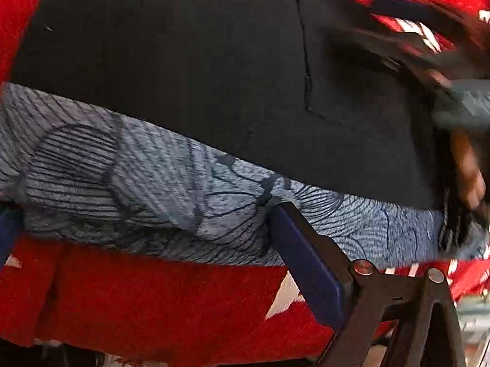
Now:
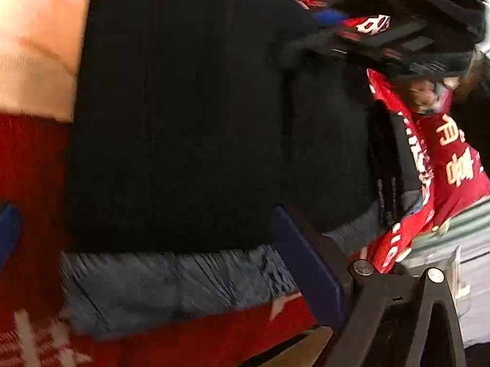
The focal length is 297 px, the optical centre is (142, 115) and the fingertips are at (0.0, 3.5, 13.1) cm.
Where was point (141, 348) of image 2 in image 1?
[87, 271]
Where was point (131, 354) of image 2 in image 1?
[71, 273]
